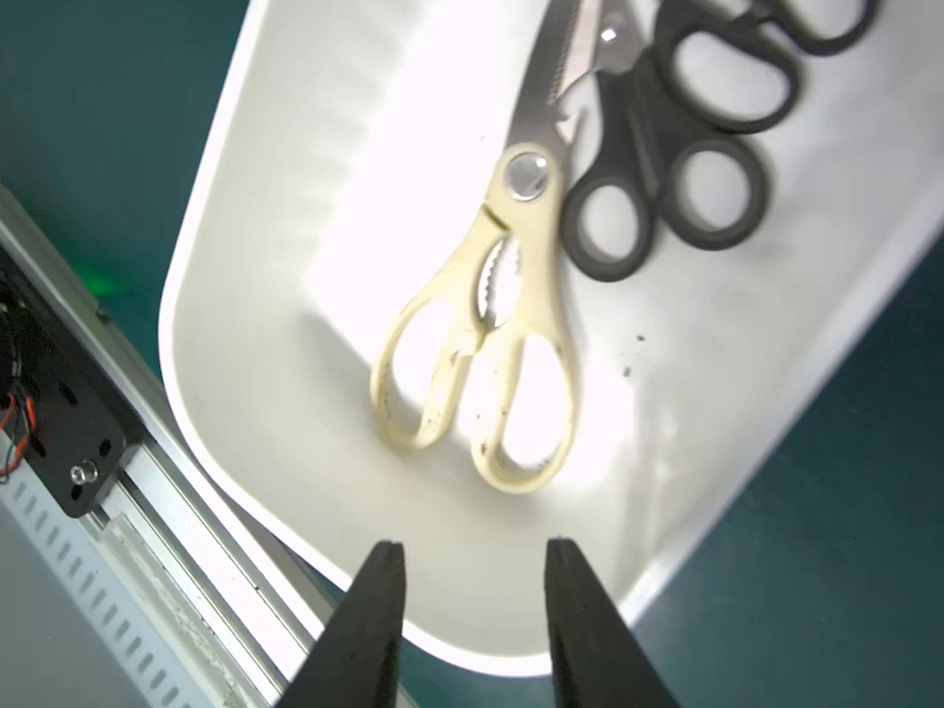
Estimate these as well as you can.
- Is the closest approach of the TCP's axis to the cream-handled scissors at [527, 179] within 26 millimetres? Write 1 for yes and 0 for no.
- 0
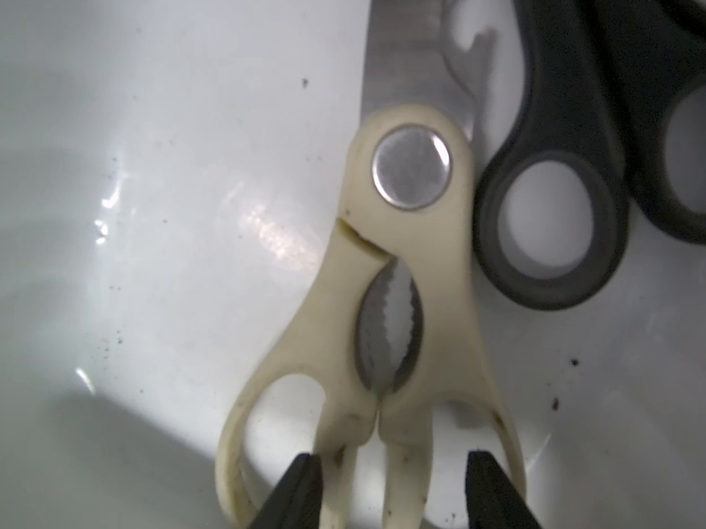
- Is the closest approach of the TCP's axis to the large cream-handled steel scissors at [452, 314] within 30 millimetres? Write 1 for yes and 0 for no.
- 0
